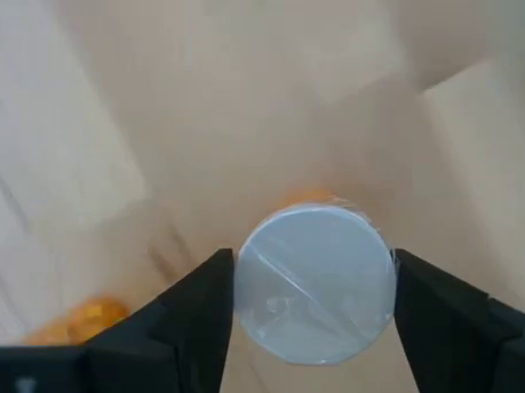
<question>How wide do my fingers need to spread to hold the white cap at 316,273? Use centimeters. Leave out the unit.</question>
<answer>3.9</answer>
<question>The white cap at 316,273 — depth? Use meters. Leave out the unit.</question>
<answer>0.087</answer>
